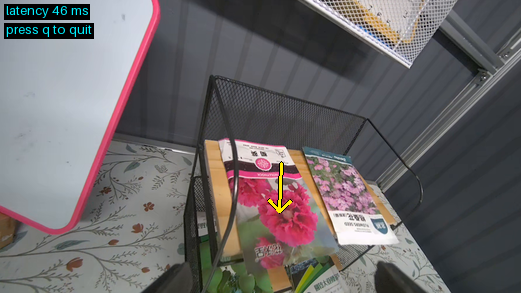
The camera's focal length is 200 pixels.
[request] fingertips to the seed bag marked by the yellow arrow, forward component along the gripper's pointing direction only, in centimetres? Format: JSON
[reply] {"value_cm": 11.6}
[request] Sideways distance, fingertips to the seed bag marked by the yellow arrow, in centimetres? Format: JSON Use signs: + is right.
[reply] {"right_cm": -0.1}
